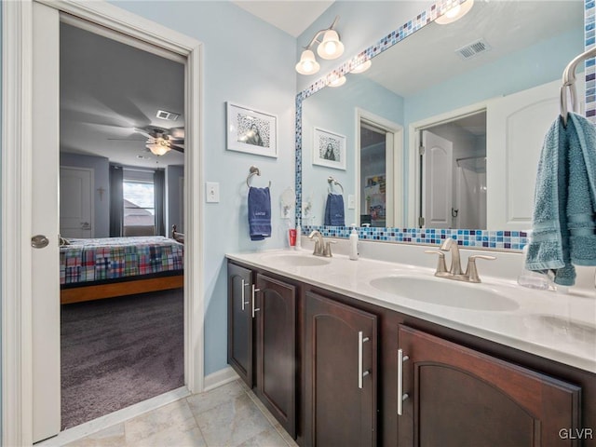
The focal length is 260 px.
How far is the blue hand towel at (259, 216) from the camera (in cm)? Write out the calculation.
Edges: (259, 187), (259, 240)
Real size ≈ 35.2 cm
Size in pixels = 240 − 187 = 53 px
Distance from the camera = focal length × real size / size in pixels = 260 × 35.2 / 53 = 172.7 cm
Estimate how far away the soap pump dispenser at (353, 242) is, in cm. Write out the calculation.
Edges: (354, 225), (353, 260)
Real size ≈ 20.0 cm
Size in pixels = √((354 − 353)² + (260 − 225)²) = 35 px
Distance from the camera = focal length × real size / size in pixels = 260 × 20.0 / 35 = 148.6 cm
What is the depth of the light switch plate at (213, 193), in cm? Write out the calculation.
Edges: (212, 181), (212, 203)
Real size ≈ 13.3 cm
Size in pixels = 203 − 181 = 22 px
Distance from the camera = focal length × real size / size in pixels = 260 × 13.3 / 22 = 157.2 cm
